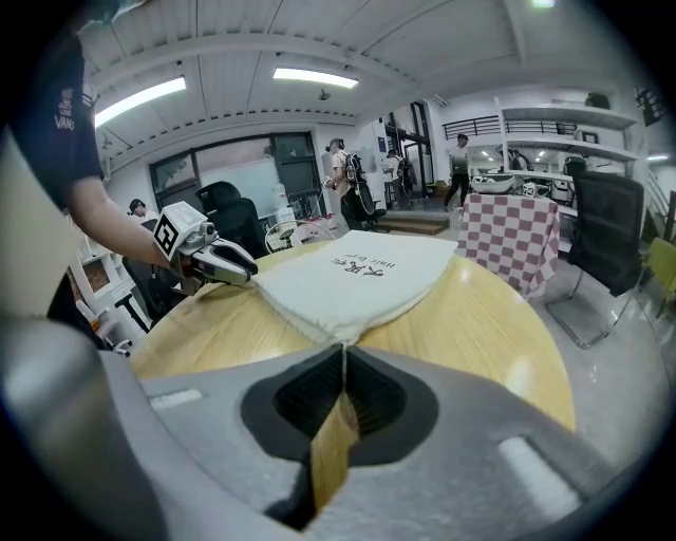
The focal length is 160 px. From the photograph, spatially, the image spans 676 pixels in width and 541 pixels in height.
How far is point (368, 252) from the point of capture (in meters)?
0.282

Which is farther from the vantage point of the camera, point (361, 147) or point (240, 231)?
point (361, 147)

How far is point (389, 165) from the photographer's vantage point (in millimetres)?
3608

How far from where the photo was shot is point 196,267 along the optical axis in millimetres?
215

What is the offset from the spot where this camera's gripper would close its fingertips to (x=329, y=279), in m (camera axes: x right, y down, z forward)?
(-0.011, -0.034, 0.118)

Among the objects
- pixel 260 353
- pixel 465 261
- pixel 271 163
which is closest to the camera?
pixel 260 353

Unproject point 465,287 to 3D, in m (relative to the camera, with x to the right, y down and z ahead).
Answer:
(0.151, 0.027, 0.167)

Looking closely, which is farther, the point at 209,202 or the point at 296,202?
the point at 296,202

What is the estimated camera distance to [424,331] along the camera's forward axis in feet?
0.436

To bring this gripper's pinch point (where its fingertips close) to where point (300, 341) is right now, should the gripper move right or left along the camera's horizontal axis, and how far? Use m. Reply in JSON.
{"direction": "left", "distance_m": 0.036}

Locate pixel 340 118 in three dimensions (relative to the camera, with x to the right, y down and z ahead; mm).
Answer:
(-36, -3582, 3066)

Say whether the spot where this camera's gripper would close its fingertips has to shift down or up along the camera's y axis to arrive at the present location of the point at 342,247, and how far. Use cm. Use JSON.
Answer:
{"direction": "up", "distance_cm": 9.1}

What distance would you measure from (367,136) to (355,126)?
16.98 inches

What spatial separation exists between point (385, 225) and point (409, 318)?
10.748 feet

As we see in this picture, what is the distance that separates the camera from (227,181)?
2.675 meters

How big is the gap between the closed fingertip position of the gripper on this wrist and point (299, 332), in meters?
0.072

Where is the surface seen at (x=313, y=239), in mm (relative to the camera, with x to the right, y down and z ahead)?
(-664, -618, 3605)

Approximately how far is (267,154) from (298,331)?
4059 mm

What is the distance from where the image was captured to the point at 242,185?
9.401 ft

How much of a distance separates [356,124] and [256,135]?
97.54 inches

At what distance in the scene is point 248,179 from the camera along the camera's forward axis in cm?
289.1

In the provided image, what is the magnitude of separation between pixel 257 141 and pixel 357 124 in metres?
2.511

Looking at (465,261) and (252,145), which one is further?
(252,145)

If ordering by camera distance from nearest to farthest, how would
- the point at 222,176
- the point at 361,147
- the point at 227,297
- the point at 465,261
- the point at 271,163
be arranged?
1. the point at 465,261
2. the point at 227,297
3. the point at 222,176
4. the point at 271,163
5. the point at 361,147

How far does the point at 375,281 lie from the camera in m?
0.200

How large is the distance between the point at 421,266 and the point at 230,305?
30.4cm

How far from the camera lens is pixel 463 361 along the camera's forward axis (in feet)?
0.314
